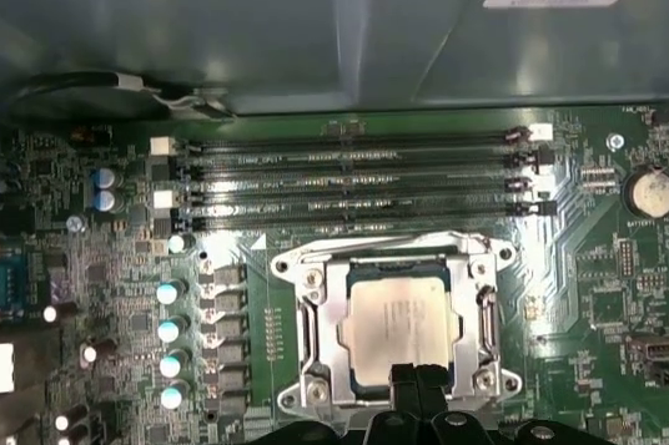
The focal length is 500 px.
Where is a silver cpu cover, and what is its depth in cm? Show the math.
Pixel: (422, 307)
Edges: (297, 332), (498, 319)
Span in pixels = sqrt((498 - 297)^2 + (332 - 319)^2) = 201 px
Physical span: about 8.3 cm
Depth = focal length * physical span / span in pixels = 500 * 8.3 / 201 = 20.6 cm
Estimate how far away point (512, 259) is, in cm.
21.2
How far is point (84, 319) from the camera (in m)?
0.199
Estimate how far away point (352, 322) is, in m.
0.200
